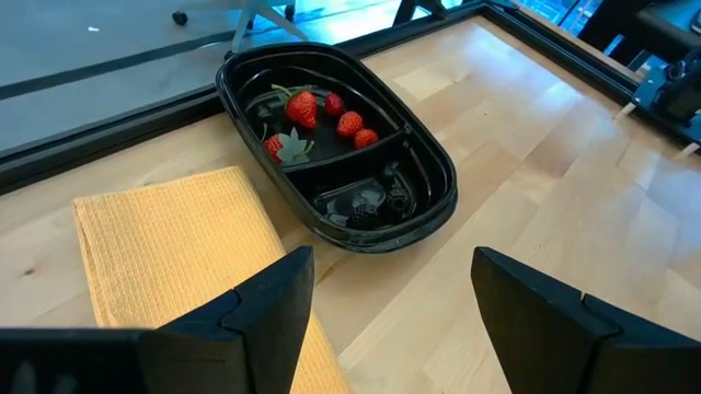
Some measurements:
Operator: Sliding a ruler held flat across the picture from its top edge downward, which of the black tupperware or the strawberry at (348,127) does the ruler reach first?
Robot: the strawberry
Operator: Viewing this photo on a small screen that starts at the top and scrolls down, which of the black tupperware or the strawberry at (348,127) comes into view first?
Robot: the strawberry
